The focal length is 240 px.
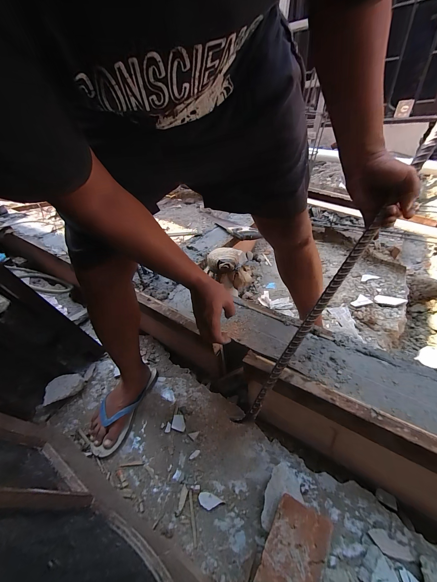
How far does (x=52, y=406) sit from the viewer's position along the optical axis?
71.1cm

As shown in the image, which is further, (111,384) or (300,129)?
(111,384)

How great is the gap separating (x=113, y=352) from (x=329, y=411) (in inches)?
19.47

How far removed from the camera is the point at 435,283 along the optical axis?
120.2 centimetres

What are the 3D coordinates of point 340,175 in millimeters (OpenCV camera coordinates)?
(1007, -957, 1964)

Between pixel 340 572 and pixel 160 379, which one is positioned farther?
pixel 160 379

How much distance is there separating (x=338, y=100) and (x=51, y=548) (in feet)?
2.359

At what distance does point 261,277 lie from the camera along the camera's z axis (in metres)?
1.171

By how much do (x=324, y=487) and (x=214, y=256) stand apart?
0.686m

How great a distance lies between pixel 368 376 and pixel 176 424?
0.493 m

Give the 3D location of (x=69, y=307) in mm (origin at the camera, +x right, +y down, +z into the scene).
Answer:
(-716, 81, 1137)

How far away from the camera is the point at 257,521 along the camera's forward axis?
491mm

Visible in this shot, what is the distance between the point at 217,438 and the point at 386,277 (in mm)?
997

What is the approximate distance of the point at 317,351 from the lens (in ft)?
1.884

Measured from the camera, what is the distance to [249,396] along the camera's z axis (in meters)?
0.638

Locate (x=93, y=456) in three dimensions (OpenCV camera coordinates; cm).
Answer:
(-31.5, 41.8, 59.9)

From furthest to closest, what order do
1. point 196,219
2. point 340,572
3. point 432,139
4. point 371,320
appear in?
point 196,219
point 371,320
point 340,572
point 432,139

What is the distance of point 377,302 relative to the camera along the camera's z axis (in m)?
0.946

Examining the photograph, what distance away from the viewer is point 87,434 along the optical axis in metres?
0.635

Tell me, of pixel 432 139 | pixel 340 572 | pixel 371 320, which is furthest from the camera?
pixel 371 320

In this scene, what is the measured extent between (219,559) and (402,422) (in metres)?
0.430

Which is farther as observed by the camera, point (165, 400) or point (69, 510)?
point (165, 400)

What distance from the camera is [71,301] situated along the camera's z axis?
1167 millimetres
